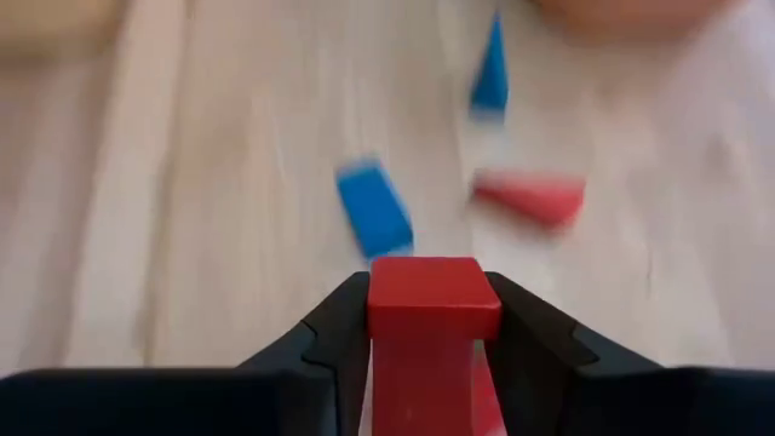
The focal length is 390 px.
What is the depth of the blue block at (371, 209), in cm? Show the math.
Real span ≈ 2.9 cm
Edges: (349, 218), (397, 200)
Span in the image = sqrt((397 - 349)^2 + (218 - 200)^2) = 51 px
Distance from the camera = focal length * real span / span in the image = 390 * 2.9 / 51 = 22.2 cm
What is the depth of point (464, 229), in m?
0.238
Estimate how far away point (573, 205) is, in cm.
21.5
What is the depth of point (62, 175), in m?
0.244
